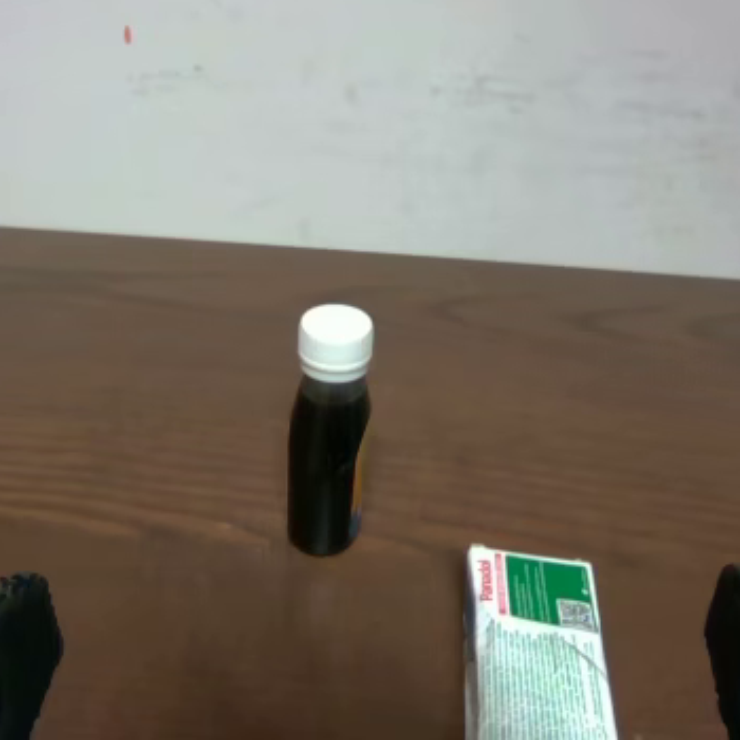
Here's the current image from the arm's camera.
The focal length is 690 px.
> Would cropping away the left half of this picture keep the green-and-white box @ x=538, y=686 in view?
yes
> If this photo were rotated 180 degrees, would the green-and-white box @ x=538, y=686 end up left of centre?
yes
